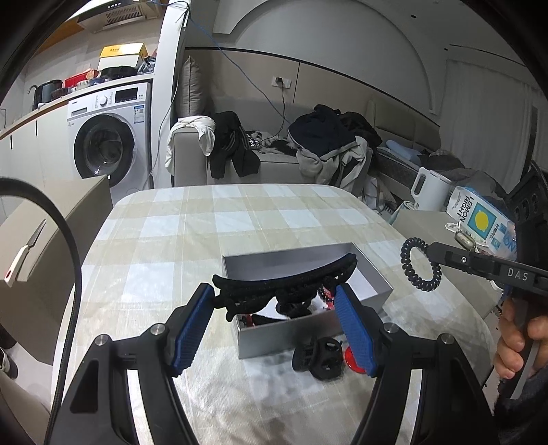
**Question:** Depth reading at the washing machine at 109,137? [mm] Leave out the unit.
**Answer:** 910

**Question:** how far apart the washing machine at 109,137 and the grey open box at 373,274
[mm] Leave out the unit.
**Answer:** 1482

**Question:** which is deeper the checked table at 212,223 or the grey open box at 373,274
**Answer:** checked table

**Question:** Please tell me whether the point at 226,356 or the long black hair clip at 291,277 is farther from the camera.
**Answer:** point at 226,356

